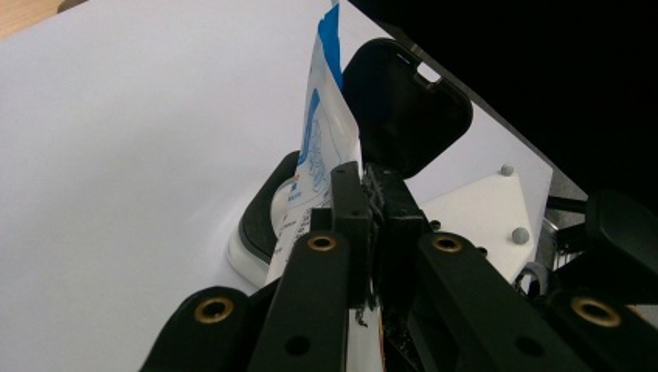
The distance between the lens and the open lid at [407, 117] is 18.9 cm.
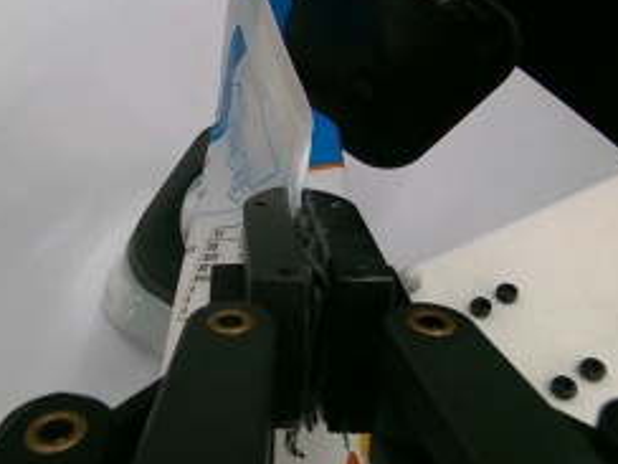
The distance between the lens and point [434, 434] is 6.3 cm.
